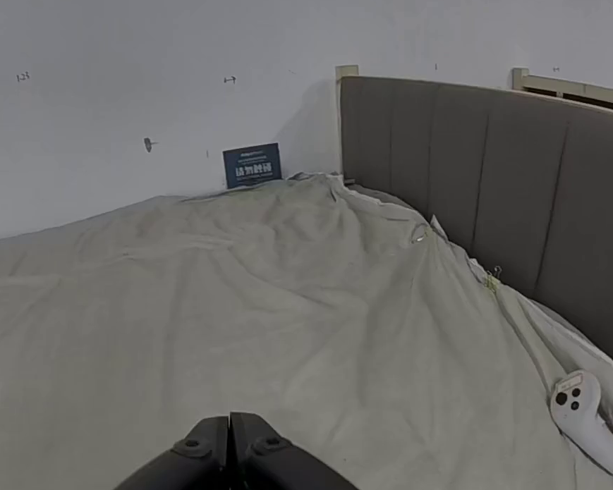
What's the length of the vector from pixel column 302, row 457 to pixel column 515, row 252 (centimetres)? Reply in plain English. It comes to 58.4 centimetres.
the depth at pixel column 283, row 280 (centimetres)? Reply in plain English. Depth: 66.0 centimetres.
Which is the more faraway one, pixel column 515, row 252 or pixel column 43, row 457? Reply in plain English. Pixel column 515, row 252, it's more distant.
Quick one: depth of pixel column 324, row 297 (centimetres)? Reply in plain English. I'd estimate 61.1 centimetres.
So which is further, pixel column 349, row 67 or pixel column 302, row 457? Reply in plain English. Pixel column 349, row 67 sits farther back.
